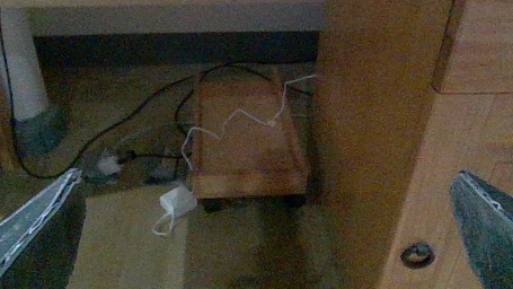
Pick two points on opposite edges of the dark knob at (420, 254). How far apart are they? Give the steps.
Physical span ≈ 3.9 cm
Edge pixels: (404, 263), (432, 249)
Span in the image = sqrt((432 - 404)^2 + (263 - 249)^2) = 31 px
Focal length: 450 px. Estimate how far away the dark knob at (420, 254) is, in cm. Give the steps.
Depth = focal length * physical span / span in the image = 450 * 3.9 / 31 = 56.6 cm
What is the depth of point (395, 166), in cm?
54.3
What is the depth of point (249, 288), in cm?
82.2
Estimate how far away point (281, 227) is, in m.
0.92
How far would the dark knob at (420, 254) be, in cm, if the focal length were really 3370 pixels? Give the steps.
Depth = focal length * physical span / span in the image = 3370 * 3.9 / 31 = 424.0 cm
